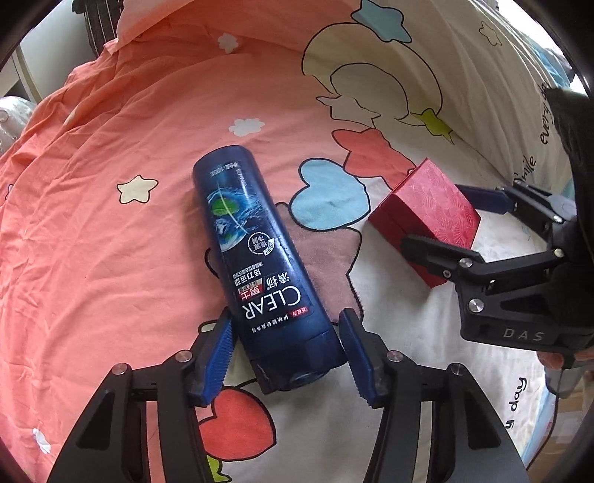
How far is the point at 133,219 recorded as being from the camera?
0.393ft

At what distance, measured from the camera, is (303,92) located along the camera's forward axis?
181mm

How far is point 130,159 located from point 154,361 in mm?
141

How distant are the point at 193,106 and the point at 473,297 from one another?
0.764ft

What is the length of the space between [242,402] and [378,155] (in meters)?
0.199

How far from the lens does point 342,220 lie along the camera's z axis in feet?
0.461

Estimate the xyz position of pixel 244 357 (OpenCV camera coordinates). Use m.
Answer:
(-0.022, 0.052, 0.107)

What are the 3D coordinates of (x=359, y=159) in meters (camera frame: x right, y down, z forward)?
(0.055, -0.073, 0.161)

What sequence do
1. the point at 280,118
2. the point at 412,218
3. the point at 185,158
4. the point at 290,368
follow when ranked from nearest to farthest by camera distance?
1. the point at 290,368
2. the point at 412,218
3. the point at 185,158
4. the point at 280,118

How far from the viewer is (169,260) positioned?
0.381 feet

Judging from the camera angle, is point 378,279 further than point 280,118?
No

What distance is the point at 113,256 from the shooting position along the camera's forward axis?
0.362 ft

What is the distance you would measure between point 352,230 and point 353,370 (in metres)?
0.084

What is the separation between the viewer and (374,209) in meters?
0.148

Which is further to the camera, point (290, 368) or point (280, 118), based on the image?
point (280, 118)

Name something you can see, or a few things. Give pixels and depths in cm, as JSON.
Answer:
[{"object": "shampoo bottle", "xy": [260, 260], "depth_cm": 10.2}]

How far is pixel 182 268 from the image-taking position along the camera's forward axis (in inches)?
4.59

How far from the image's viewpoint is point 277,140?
155mm
